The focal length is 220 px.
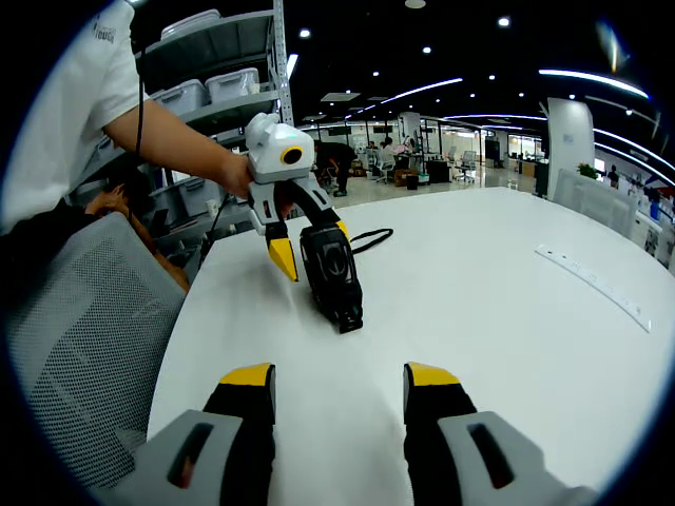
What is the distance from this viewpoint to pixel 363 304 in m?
0.239

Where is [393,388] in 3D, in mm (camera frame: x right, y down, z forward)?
(40, 96, 145)

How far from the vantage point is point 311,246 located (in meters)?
0.207

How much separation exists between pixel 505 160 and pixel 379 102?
13.005 ft

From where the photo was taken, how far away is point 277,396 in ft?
0.481

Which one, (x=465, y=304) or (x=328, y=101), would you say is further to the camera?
(x=328, y=101)

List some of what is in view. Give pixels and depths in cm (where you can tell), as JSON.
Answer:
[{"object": "grey mesh chair", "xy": [85, 337]}, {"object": "tape measure", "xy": [335, 269], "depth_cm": 20.1}]

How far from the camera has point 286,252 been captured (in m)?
0.237

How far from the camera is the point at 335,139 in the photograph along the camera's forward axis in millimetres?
5309

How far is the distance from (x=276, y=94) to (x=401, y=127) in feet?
18.155

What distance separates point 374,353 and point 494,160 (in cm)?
696.0

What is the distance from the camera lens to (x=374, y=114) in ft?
16.870

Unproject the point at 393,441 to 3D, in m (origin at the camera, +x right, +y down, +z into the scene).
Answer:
(0.034, 0.117, 0.107)

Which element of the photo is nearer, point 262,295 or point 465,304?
point 465,304

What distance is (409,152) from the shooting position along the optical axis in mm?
4613

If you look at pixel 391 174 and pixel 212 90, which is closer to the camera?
pixel 212 90

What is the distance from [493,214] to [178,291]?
0.690 m

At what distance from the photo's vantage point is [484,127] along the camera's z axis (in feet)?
15.577
